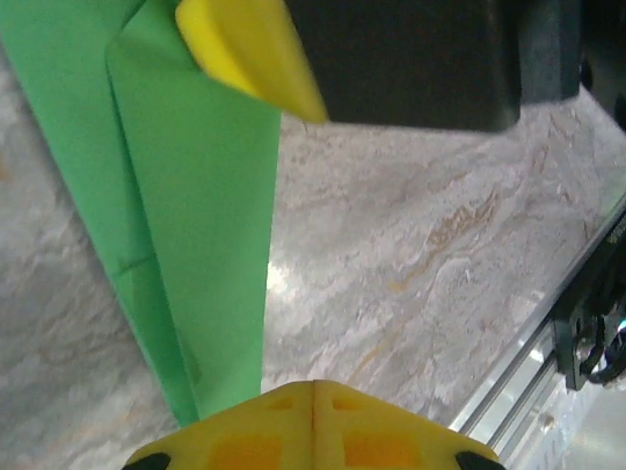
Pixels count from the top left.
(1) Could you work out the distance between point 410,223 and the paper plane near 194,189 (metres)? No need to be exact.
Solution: 0.09
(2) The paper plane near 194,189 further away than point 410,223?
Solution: Nope.
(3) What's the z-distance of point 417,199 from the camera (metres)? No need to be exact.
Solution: 0.17
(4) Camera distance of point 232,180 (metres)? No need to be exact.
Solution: 0.11
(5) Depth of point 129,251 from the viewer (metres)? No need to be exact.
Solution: 0.10
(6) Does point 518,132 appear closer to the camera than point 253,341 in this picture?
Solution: Nope.
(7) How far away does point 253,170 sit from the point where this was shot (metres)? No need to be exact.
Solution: 0.12
